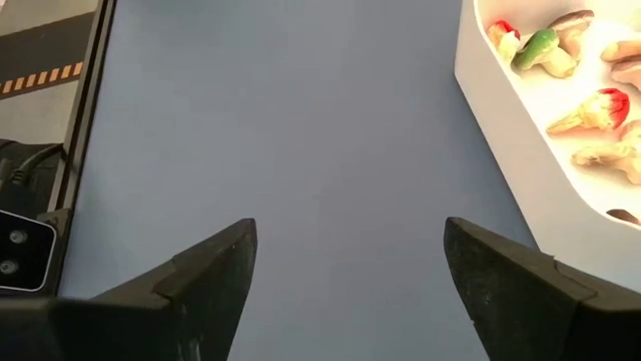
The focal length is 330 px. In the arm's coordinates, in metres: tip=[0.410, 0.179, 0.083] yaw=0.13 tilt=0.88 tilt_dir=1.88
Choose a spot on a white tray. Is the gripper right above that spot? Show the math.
White tray: at (566, 195)
Going straight down, the gripper lands at: (371, 283)
Error right in the picture ≈ 0.087 m
Error up in the picture ≈ 0.022 m
Picture right, in the arm's axes = (cos(yaw), sin(yaw)) = (cos(0.13), sin(0.13)) = (0.992, 0.130)
Picture up, in the arm's axes = (-sin(yaw), cos(yaw)) = (-0.130, 0.992)
Move = error right × picture right + error up × picture up = 0.087 × (0.992, 0.130) + 0.022 × (-0.130, 0.992) = (0.083, 0.033) m
Target = tip + move = (0.410, 0.179) + (0.083, 0.033) = (0.493, 0.212) m
Distance to move = √(0.083² + 0.033²) = 0.089 m
Lined up (within 0.02 m)? 0.089 ≥ 0.02, so no
